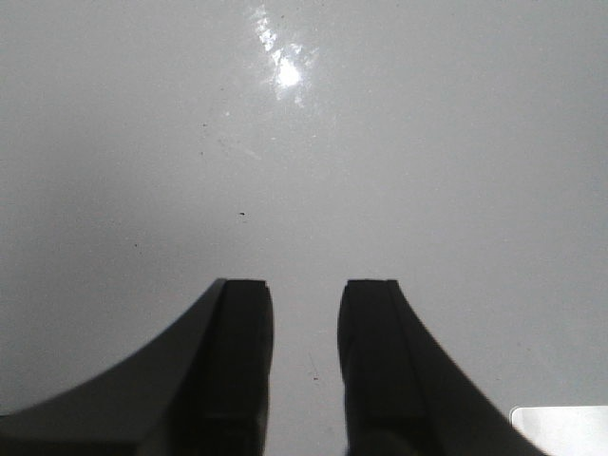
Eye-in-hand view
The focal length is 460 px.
(1) Need depth of the spot at pixel (130, 331) from the camera. I need it in mm.
Solution: About 300 millimetres
(2) Where along the depth axis is the spot at pixel (228, 410), counting from the camera? I need it in mm.
Solution: About 72 millimetres
(3) Distance from camera: which is greater, the spot at pixel (101, 421) or the spot at pixel (430, 115)?
Solution: The spot at pixel (430, 115)
(4) Tell me the distance from the viewpoint to the spot at pixel (96, 95). I need it in mm.
Solution: About 344 millimetres
(5) Say the depth of the spot at pixel (33, 291). I need it in mm.
Solution: About 312 millimetres
(6) Please report the distance between the lens and the spot at pixel (66, 216). I need it in mm.
Solution: About 323 millimetres
